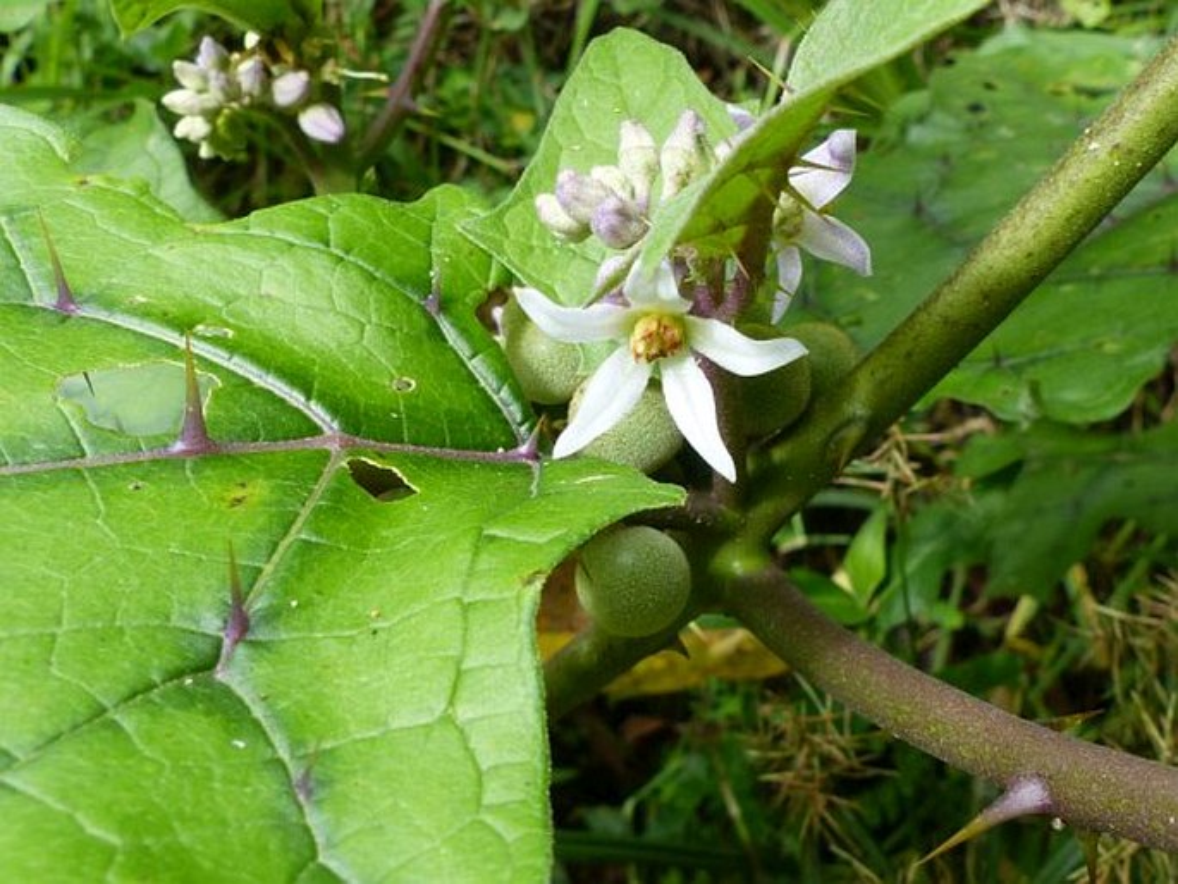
**What distance separates the flower bud cluster at (239,95) from the camera?
A) 576 mm
B) 358 mm**
B

**How far into the scene is the green leaf at (589,145), counting from the camera?
A) 284 mm
B) 558 mm
C) 398 mm
D) 202 mm**
A

**What's the camera's distance to the spot at pixel (977,277)?
A) 140 mm
B) 261 mm**
B

**Depth of the round green fruit at (633,580) from the viewer?
A) 253 mm
B) 118 mm**
A

**Would you say the spot at pixel (752,528) is behind the spot at pixel (61,616), depth-wise, from the camera's view?
A) Yes
B) No**
A

